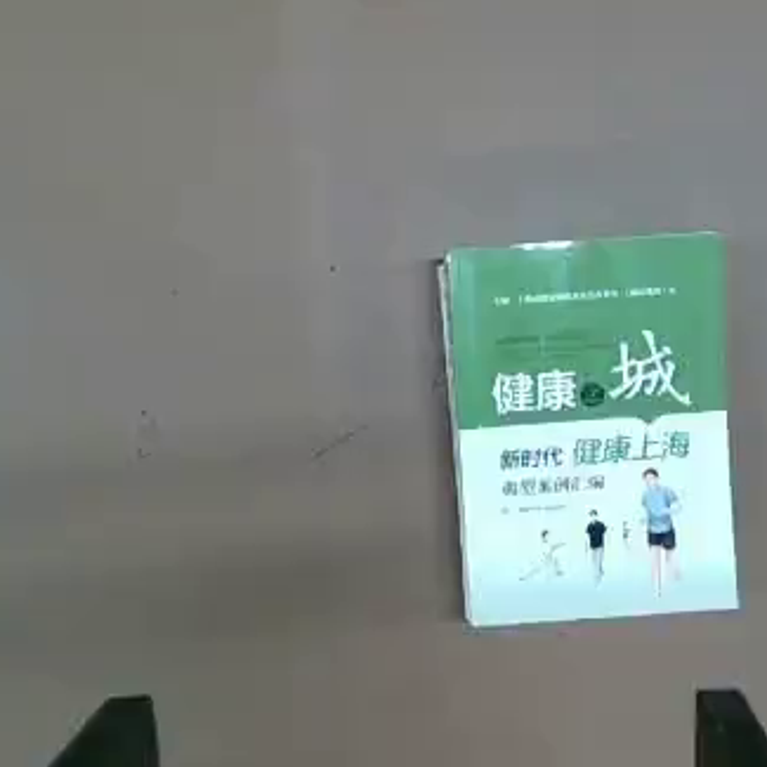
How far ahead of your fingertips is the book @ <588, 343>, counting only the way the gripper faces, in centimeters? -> 42.2 centimeters
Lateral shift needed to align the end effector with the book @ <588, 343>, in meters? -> 0.072 meters to the right
